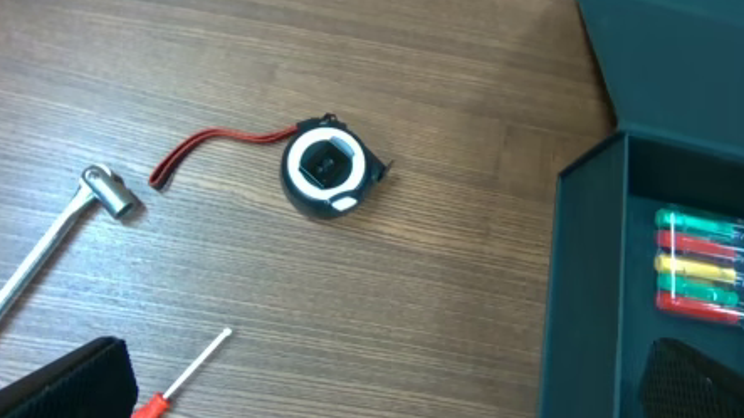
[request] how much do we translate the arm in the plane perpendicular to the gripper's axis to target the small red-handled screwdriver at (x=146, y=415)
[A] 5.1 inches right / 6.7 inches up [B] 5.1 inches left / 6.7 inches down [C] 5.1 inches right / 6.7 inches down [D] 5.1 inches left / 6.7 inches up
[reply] B
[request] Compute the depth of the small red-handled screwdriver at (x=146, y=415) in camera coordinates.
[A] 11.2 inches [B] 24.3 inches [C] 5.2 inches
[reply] A
